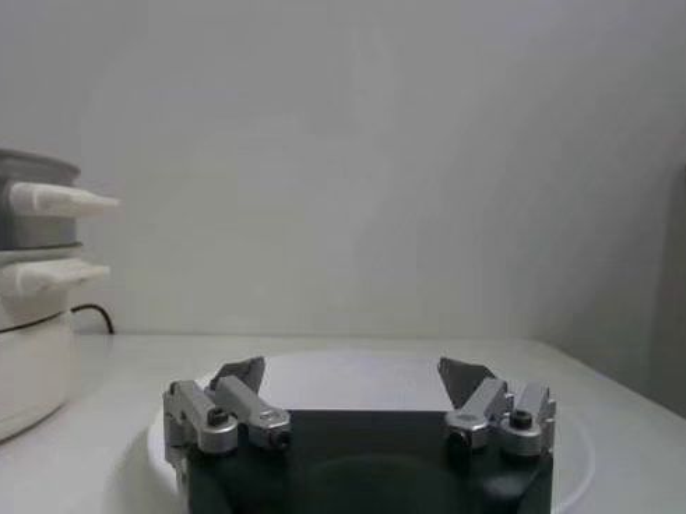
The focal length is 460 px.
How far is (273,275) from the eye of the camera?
0.70 metres

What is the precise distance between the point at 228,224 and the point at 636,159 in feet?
2.07

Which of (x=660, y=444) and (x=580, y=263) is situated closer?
(x=660, y=444)

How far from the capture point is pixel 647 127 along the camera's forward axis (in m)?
0.70

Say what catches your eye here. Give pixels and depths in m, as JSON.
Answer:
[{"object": "flat white plate", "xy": [572, 449], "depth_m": 0.302}]

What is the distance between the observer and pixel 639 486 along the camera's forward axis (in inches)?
12.39

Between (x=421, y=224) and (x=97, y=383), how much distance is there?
0.48m

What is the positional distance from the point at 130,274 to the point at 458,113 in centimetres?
55.2

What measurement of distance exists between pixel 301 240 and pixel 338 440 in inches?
22.04

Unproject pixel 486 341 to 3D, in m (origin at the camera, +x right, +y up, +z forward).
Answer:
(0.220, -0.130, 0.706)

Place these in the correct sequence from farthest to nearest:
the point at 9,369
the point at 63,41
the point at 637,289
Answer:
the point at 637,289
the point at 63,41
the point at 9,369

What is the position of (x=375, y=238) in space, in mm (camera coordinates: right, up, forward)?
(48, 28, 701)

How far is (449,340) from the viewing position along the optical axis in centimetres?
71.2

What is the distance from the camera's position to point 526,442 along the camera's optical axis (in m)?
0.14

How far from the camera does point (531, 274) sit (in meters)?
0.72

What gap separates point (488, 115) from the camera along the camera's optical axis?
0.69 m

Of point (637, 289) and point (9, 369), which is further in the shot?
point (637, 289)

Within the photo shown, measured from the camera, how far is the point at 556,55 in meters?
0.68
